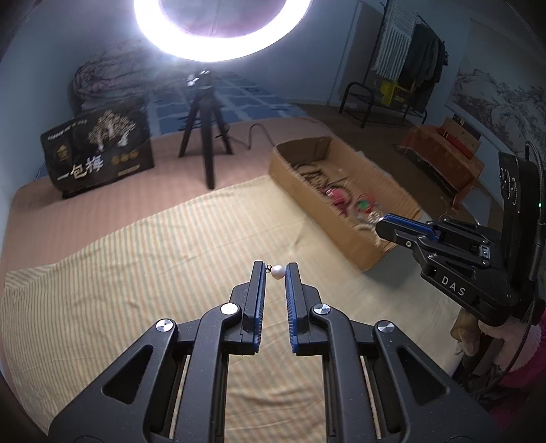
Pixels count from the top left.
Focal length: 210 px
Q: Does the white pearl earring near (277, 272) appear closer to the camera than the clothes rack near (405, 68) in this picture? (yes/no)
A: Yes.
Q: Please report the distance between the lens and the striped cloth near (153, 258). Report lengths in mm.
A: It's roughly 247 millimeters from the lens.
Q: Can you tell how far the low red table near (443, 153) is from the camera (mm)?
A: Maybe 1157 millimeters.
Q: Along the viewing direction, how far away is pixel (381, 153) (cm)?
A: Maybe 141.2 centimeters.
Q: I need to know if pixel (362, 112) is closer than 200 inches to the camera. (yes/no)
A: Yes.
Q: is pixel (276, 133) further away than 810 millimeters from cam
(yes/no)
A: No.
